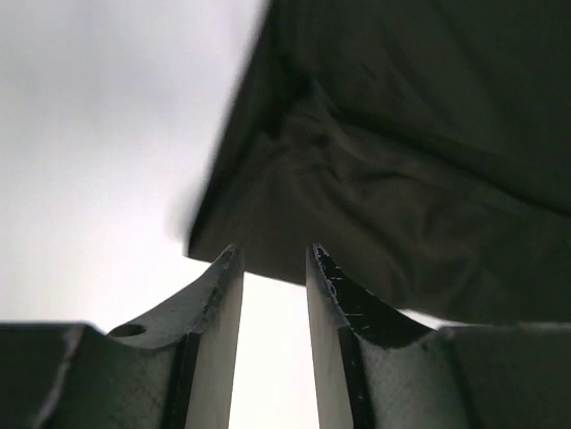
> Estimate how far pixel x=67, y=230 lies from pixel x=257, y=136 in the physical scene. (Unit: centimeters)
The distance is about 10.7cm.
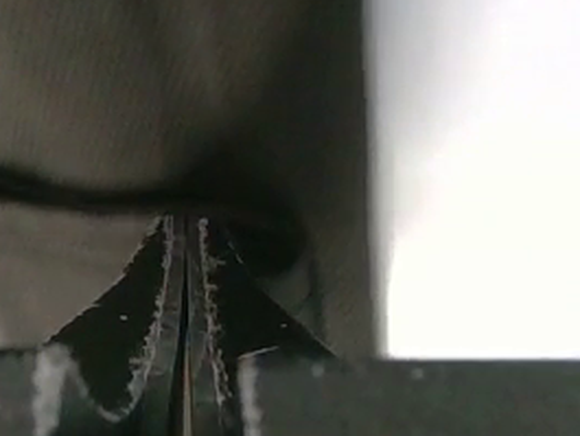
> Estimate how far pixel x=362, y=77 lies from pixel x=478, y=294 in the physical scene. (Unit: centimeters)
The distance is about 4.8cm.
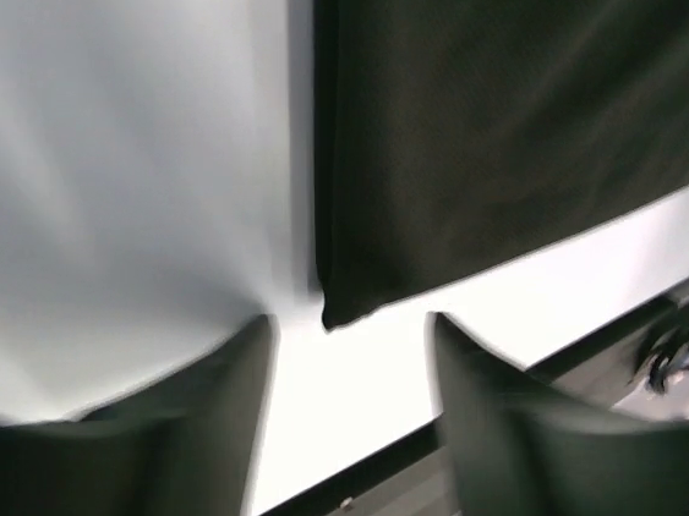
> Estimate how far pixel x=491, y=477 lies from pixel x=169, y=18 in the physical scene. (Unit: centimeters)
The distance is about 10.7cm.
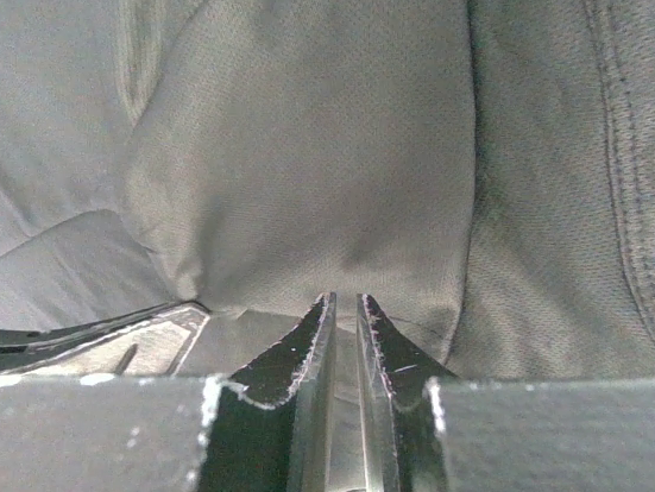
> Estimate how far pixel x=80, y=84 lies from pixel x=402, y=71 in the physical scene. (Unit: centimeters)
The distance is about 15.1cm.
